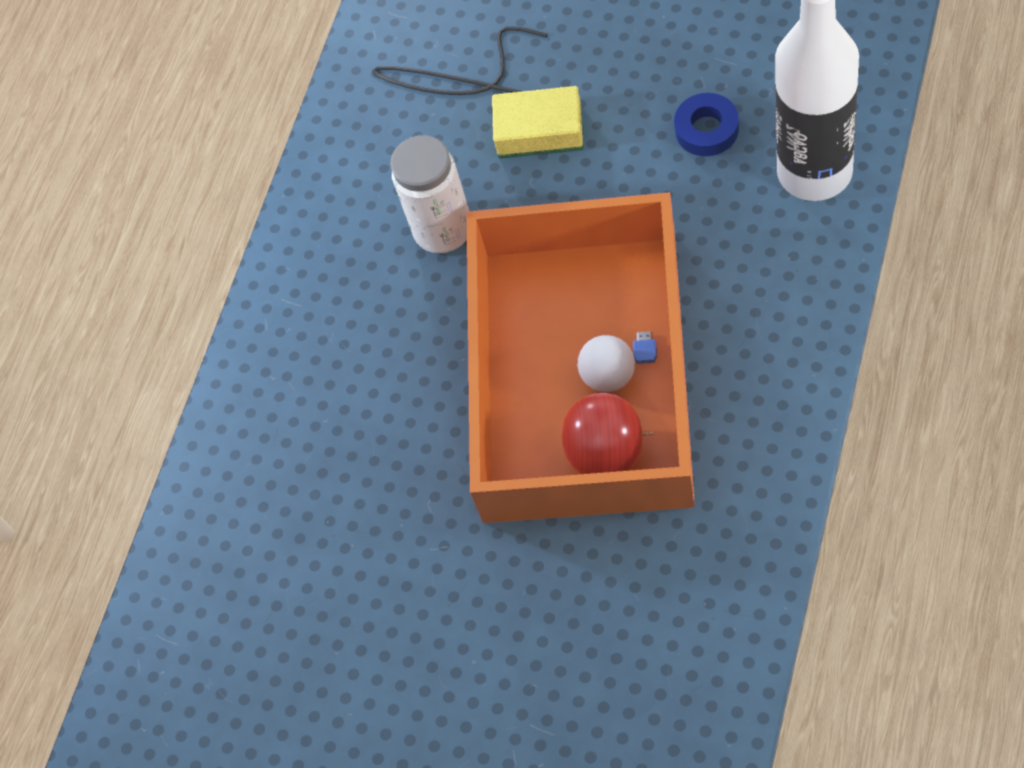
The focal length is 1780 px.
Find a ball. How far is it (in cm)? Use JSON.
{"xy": [606, 363], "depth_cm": 168.1}
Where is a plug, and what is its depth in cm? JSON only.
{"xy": [645, 348], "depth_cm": 172.8}
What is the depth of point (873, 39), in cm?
186.7
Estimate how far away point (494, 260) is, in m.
1.809
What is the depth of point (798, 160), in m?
1.734
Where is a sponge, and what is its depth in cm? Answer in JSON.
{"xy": [537, 122], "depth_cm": 183.7}
